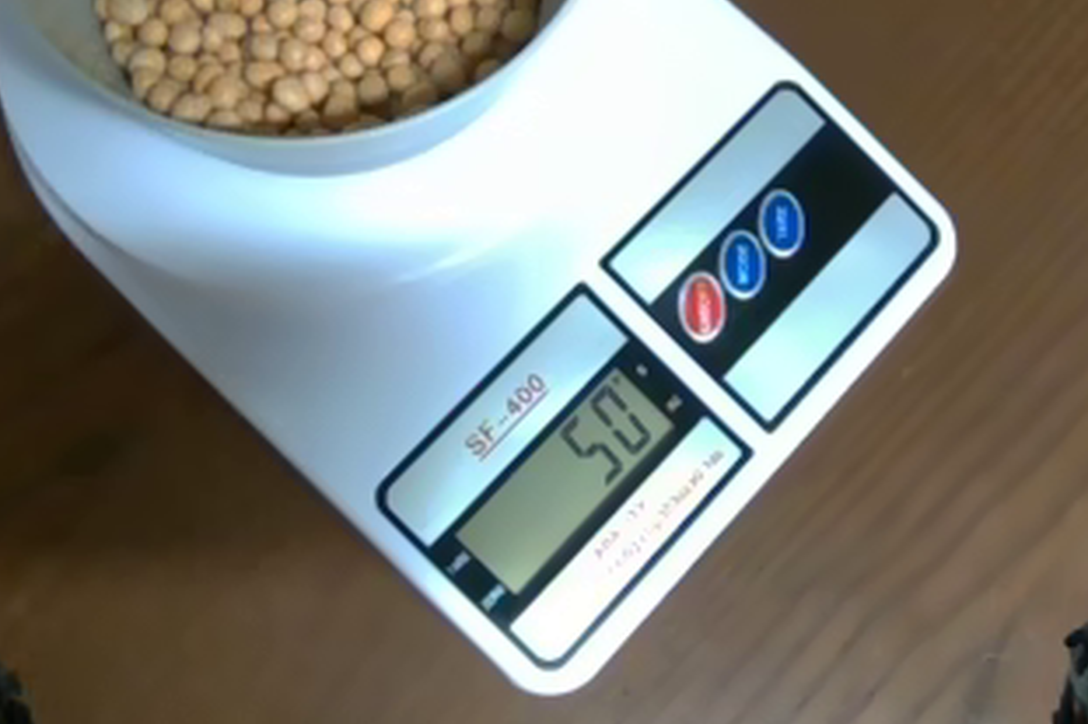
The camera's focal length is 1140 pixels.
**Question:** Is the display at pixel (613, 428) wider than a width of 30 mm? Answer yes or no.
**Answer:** No

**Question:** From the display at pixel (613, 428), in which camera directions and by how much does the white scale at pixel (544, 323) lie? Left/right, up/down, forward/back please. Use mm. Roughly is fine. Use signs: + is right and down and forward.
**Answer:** (-16, -24, 1)

